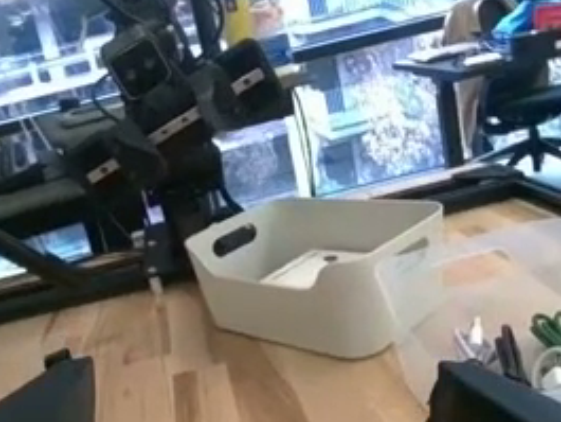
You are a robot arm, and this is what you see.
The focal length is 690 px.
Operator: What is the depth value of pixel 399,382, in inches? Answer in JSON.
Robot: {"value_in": 18.4}
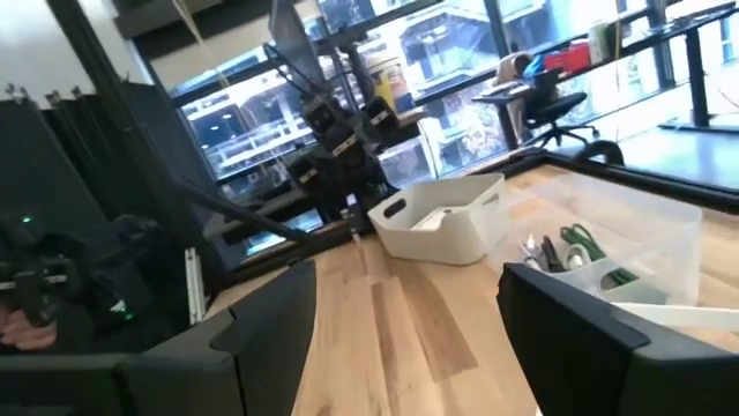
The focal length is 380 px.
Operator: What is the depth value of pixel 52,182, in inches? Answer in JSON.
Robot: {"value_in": 81.4}
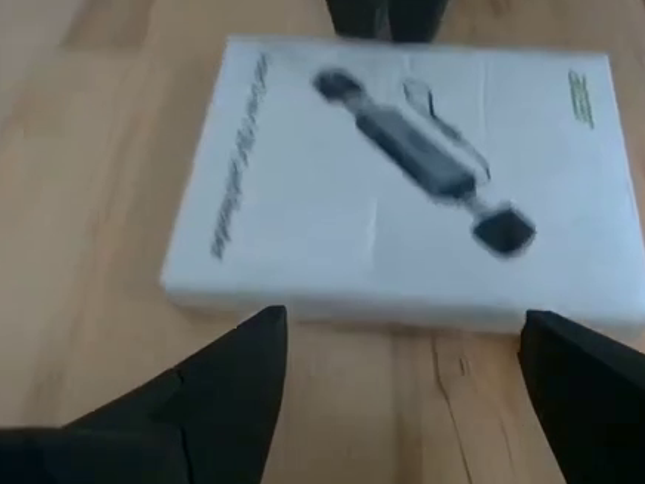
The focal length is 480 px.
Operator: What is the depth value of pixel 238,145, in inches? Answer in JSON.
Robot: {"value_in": 5.2}
